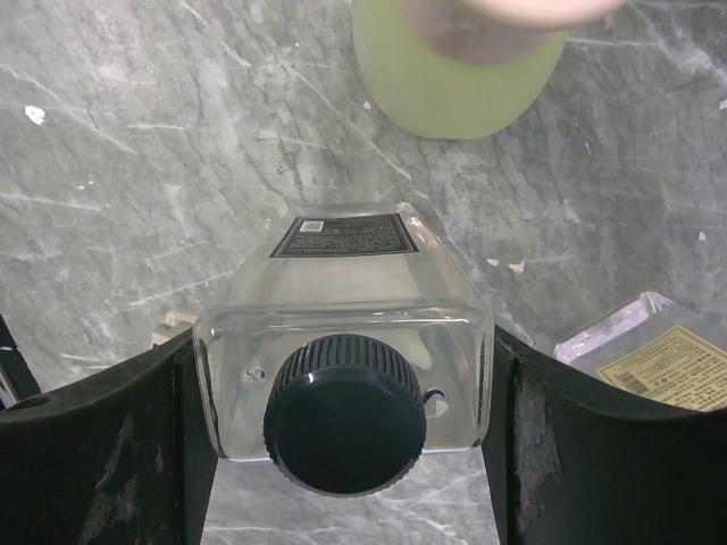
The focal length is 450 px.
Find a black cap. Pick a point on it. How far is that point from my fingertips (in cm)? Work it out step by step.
Where the fingertips would meet: at (362, 319), depth ≈ 14.9 cm
Black cap: at (344, 425), depth ≈ 9.5 cm
Forward = object depth - fingertip depth = 9.5 - 14.9 = -5.4 cm
Right of the fingertips ≈ -0.3 cm
Down from the fingertips ≈ 1.6 cm
Distance = sqrt(forward^2 + right^2 + down^2) = sqrt((-5.4)^2 + (-0.3)^2 + 1.6^2) = 5.6 cm
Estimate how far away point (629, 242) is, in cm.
27.2
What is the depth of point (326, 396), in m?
0.094
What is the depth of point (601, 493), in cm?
6.2
